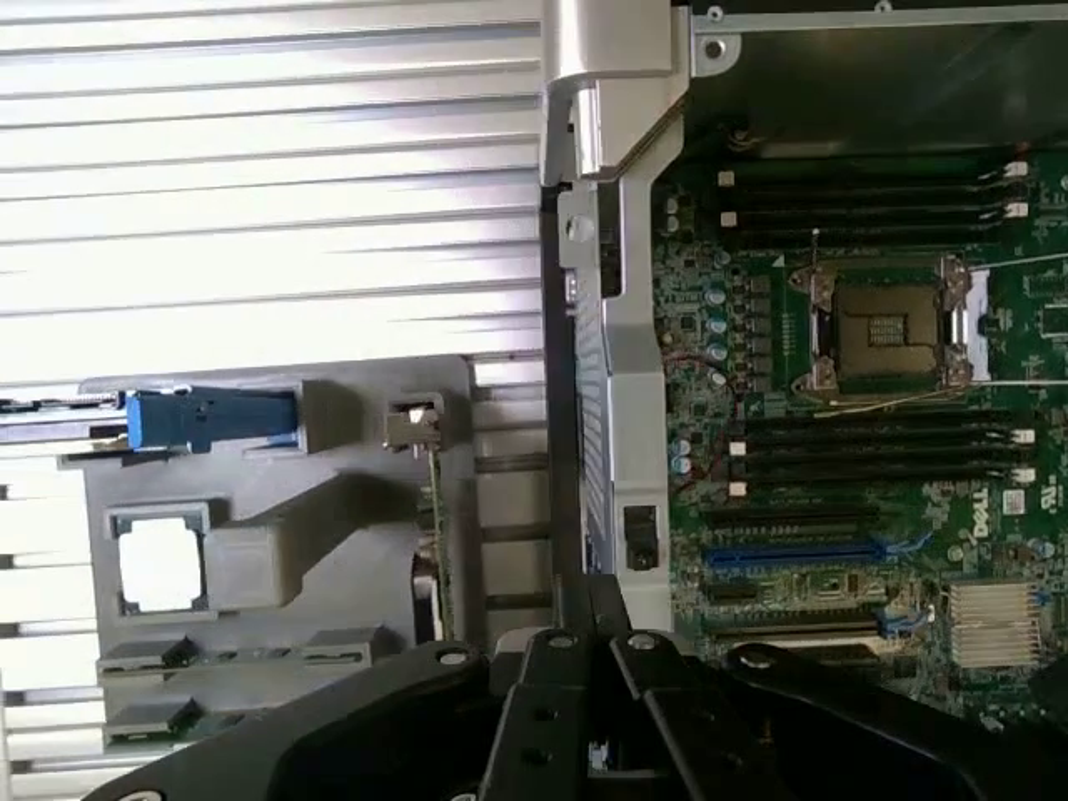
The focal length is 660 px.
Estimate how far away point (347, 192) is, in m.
0.361
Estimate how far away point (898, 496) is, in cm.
35.2
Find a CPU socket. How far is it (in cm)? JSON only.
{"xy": [888, 324], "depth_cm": 34.4}
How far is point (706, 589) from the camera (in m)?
0.352
